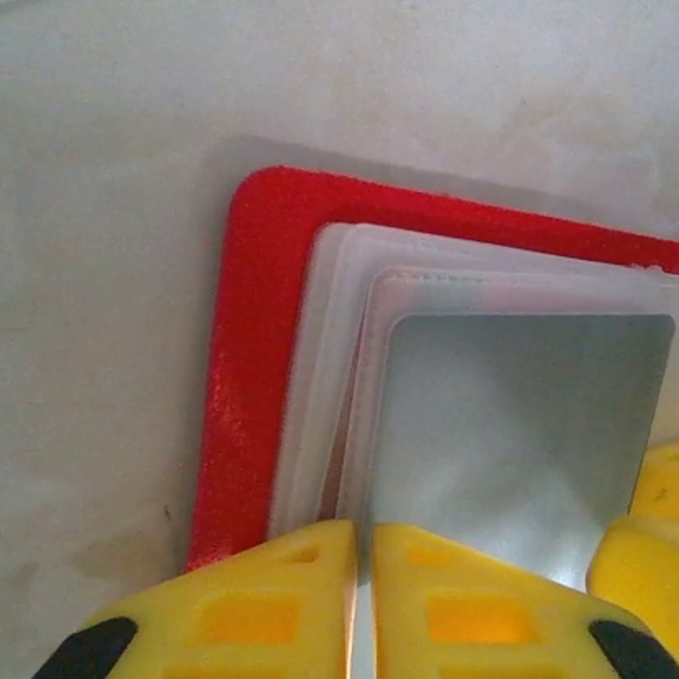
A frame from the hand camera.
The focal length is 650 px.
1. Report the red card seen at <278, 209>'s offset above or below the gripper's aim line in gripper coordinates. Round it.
Up by 2 inches.
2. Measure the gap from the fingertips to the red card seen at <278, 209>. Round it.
About 2 inches.
